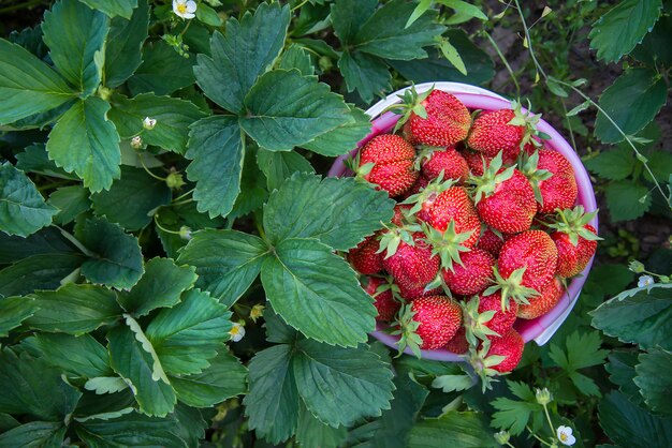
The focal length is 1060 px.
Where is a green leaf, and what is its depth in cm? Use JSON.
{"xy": [325, 210], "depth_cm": 58.8}
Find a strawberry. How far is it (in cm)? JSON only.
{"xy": [505, 198], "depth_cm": 56.6}
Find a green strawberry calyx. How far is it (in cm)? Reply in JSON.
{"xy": [574, 224], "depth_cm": 58.1}
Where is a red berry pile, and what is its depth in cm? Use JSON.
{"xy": [470, 227], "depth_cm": 57.4}
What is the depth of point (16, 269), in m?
0.600
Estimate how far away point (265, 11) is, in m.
0.573
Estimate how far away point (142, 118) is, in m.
0.581
